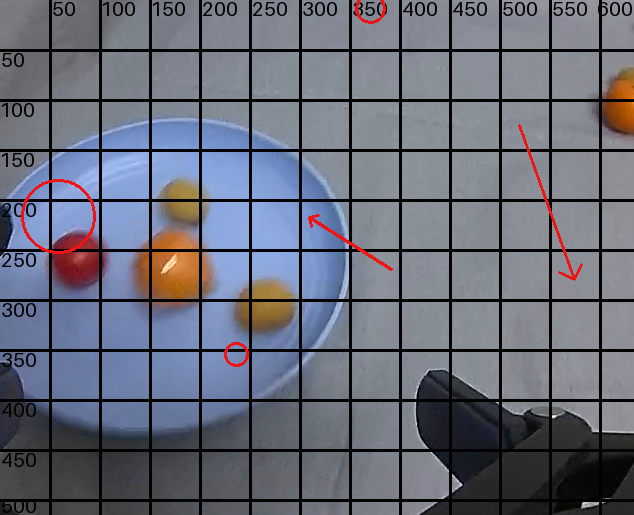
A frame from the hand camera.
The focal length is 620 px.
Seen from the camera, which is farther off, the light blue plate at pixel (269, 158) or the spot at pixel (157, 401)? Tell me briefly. The light blue plate at pixel (269, 158), I'd say.
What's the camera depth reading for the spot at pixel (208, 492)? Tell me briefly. 26.8 cm from the camera.
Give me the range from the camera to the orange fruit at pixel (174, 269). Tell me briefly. 30.3 cm.
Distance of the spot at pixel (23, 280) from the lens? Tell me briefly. Looks like 31.3 cm.
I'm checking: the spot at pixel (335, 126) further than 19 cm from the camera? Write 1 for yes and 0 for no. 1
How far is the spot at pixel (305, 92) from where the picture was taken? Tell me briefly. 43.2 cm or so.
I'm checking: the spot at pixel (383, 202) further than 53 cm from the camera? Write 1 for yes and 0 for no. 0
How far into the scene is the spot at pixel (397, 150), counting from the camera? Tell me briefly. That's 40.0 cm.
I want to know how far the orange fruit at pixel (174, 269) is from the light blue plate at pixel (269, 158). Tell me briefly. I'd say 9.6 cm.
